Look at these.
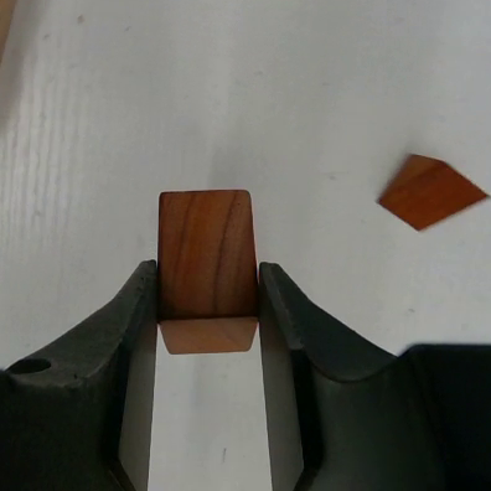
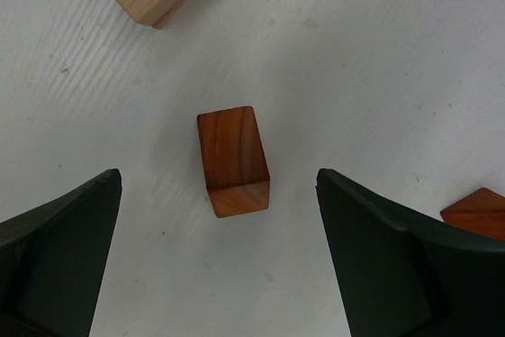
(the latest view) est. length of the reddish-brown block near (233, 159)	53 mm
